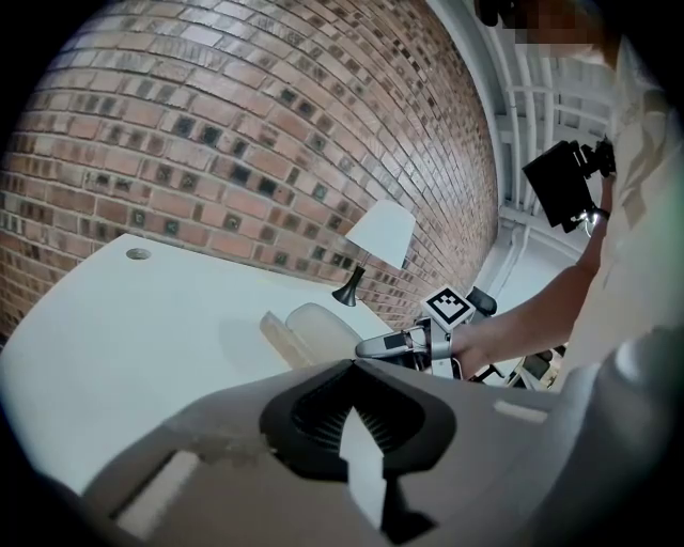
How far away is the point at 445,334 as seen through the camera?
0.193 meters

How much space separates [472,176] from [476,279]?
1993mm

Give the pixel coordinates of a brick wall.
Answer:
(267, 128)

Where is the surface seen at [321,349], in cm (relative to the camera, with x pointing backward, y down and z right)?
(-25.1, 12.4, -3.9)

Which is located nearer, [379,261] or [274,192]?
[274,192]

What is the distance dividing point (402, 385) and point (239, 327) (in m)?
0.264

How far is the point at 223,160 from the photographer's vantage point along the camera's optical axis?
28.1cm

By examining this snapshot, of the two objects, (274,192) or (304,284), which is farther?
(304,284)

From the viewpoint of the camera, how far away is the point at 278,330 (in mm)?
196

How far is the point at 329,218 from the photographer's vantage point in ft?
1.675

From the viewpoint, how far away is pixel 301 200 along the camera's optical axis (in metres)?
0.436

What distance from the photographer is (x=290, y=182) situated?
394mm

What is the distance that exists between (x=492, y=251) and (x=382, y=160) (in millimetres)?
2855

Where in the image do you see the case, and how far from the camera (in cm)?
[315,329], 27.3 cm

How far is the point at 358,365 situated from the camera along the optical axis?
95mm

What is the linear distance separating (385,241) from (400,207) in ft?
0.368

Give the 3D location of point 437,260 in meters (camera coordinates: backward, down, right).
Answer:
(-1.082, -0.110, 0.676)

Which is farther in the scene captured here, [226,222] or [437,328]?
[226,222]

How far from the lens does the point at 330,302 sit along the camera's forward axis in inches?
19.93
